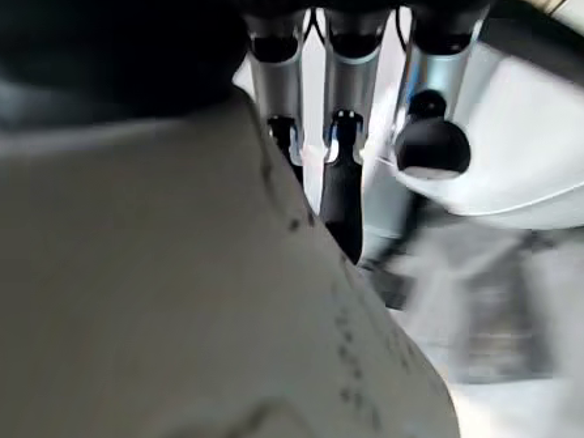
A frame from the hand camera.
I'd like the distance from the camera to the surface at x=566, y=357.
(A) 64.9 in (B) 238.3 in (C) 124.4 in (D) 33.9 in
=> (D)
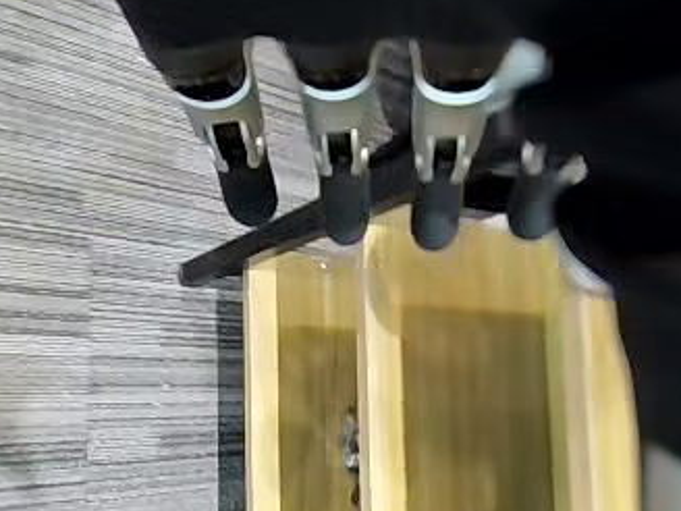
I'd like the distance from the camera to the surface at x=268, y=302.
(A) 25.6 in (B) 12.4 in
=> (A)
